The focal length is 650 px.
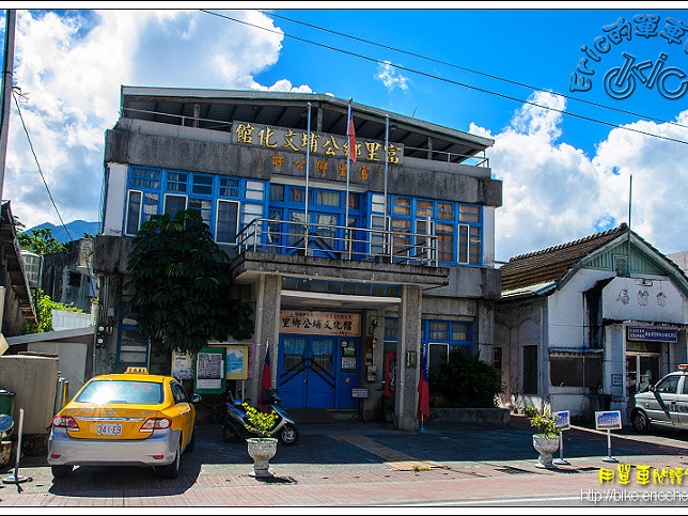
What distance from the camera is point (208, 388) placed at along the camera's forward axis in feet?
55.0

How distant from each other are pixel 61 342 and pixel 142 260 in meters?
4.34

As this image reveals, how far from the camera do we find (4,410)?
451 inches

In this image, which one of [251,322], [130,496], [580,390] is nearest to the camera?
[130,496]

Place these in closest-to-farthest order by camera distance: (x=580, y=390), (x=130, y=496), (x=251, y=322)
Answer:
(x=130, y=496), (x=251, y=322), (x=580, y=390)

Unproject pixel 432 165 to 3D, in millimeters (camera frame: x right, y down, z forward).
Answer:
(2920, -3080, 21510)

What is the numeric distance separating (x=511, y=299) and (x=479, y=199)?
12.1 feet

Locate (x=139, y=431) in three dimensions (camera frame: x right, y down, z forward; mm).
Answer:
(-3053, 2583, 9752)

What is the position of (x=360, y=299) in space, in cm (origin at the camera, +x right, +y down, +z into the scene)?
(45, 112, 1745)

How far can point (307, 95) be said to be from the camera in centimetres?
2020

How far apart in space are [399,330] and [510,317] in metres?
7.19

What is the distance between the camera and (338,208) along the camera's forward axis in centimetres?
2058

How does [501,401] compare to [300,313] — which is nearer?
[300,313]

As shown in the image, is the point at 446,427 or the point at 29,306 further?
the point at 29,306

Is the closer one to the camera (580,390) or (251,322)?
(251,322)

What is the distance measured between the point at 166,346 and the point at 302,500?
28.5 feet

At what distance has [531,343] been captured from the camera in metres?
21.9

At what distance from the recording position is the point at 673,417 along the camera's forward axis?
17524 millimetres

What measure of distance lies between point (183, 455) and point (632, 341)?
1570 centimetres

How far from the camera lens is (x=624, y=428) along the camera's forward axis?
19811mm

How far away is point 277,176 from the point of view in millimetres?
19825

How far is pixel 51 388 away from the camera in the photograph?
12253mm

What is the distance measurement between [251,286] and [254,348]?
294 cm
